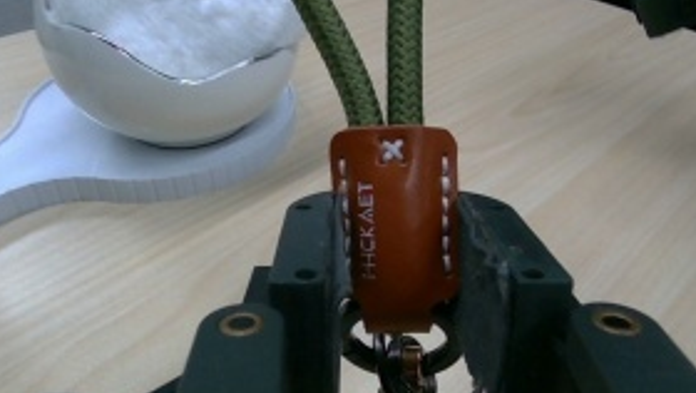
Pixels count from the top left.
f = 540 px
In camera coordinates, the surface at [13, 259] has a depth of 25.3 cm.
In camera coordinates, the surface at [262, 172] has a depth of 31.4 cm.
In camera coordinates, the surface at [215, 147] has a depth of 30.5 cm.
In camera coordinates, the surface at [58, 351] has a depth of 21.6 cm.
